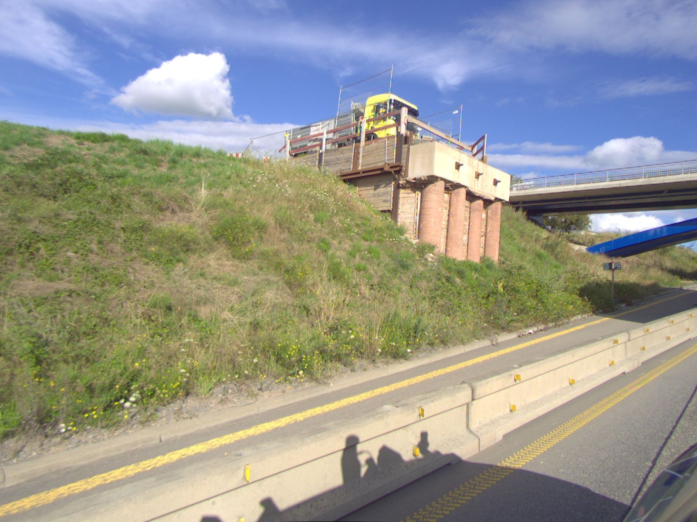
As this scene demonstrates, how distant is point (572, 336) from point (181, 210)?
30.7ft

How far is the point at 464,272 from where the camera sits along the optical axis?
15655 mm

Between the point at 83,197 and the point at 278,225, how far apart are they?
190 inches

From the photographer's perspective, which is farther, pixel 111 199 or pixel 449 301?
pixel 111 199

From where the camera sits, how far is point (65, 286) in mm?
7016

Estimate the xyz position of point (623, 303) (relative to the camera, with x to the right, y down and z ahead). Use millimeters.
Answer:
(9379, 1409, 15206)

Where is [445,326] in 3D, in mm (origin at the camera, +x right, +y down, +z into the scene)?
(1762, 1150, 7953)

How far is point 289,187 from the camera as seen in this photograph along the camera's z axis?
51.7 ft

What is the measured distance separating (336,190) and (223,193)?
19.1ft

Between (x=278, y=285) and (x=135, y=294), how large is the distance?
3150 millimetres

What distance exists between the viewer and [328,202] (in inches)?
616

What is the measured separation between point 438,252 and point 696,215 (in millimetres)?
29769

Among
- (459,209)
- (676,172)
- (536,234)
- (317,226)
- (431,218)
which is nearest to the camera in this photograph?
(317,226)

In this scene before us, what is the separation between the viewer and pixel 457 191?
1772 cm

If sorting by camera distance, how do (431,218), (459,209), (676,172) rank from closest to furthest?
(431,218) → (459,209) → (676,172)

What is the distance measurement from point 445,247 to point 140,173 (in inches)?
451

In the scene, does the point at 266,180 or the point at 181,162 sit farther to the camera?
the point at 266,180

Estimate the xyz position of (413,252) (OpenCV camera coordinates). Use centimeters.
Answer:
(228, -27, 1528)

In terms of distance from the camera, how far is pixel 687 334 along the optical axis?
821 centimetres

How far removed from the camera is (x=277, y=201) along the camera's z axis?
13.7 meters

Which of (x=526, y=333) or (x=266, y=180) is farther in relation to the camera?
(x=266, y=180)

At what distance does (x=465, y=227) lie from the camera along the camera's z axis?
704 inches

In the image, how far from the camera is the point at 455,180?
17.1 m
